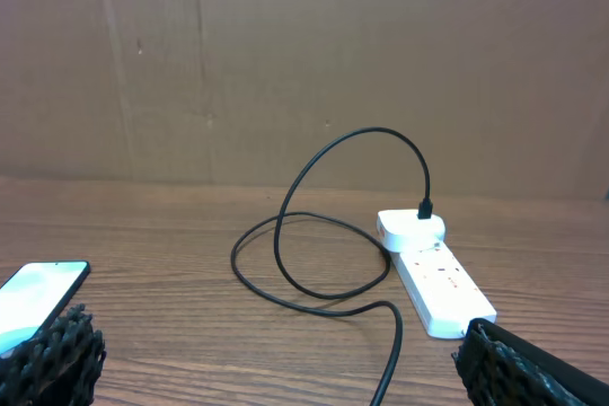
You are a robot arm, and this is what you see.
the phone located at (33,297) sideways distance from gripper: left: 25.5 centimeters
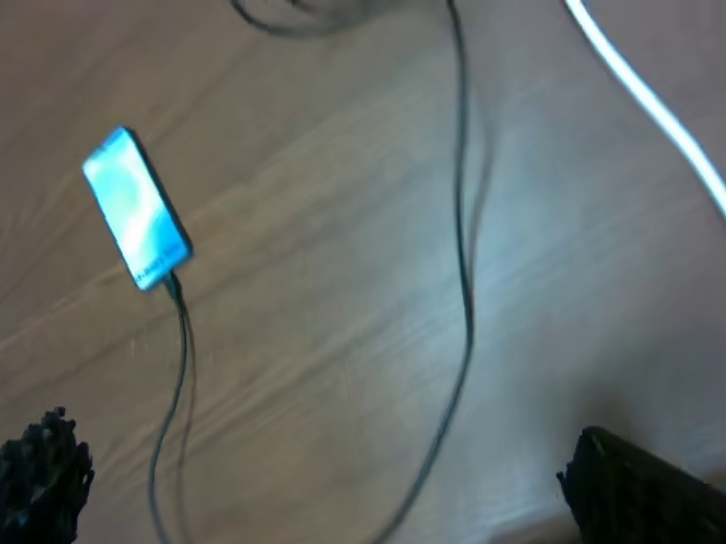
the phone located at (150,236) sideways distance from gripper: left: 18.5 centimeters
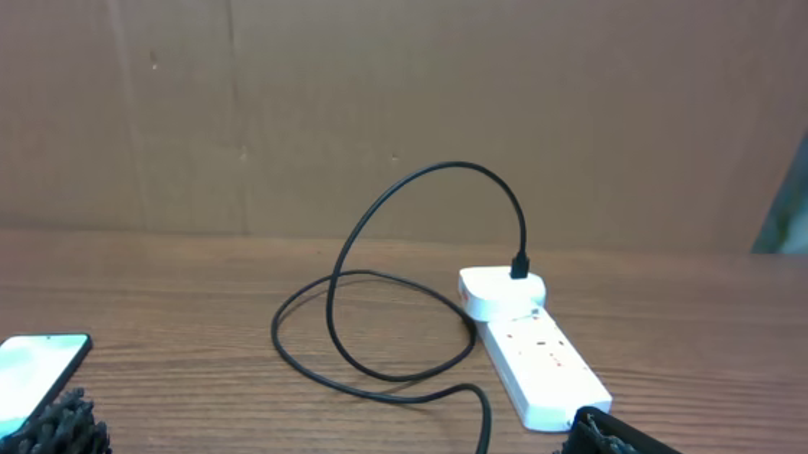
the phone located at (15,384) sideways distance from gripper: left: 25.5 centimeters
